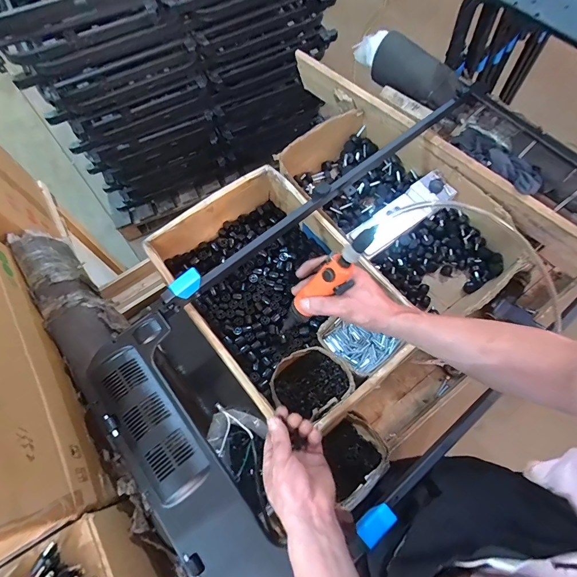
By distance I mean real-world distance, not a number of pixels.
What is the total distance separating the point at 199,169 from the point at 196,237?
0.915 metres

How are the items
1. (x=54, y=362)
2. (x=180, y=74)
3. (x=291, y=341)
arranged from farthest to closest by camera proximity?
(x=180, y=74) → (x=291, y=341) → (x=54, y=362)

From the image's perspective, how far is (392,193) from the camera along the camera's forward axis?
3.164ft

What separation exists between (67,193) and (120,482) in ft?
5.810

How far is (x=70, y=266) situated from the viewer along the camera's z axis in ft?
2.418

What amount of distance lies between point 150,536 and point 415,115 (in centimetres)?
112.3

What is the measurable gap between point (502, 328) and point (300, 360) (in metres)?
0.416

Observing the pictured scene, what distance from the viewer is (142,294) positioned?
0.952 metres

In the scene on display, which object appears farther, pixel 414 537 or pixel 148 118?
pixel 148 118

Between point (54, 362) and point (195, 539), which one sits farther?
point (54, 362)

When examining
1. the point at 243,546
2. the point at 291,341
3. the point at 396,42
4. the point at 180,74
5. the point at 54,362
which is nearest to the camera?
the point at 243,546

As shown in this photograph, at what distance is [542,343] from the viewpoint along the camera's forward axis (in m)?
0.432

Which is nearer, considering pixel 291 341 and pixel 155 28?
pixel 291 341

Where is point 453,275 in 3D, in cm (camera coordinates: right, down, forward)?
(40.7, -3.2, 86.4)

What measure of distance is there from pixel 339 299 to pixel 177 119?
118.5 centimetres

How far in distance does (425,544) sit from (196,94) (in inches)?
56.68

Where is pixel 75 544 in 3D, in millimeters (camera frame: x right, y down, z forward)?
(-298, 357, 487)

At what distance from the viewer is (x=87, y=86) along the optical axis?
1142 mm

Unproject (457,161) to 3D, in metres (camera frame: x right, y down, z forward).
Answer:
(0.399, -0.299, 0.824)

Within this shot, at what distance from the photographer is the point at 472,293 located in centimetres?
82.8

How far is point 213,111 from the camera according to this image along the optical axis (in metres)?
1.358

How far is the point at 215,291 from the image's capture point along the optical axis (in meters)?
0.823

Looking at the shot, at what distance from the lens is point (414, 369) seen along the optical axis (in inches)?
32.53
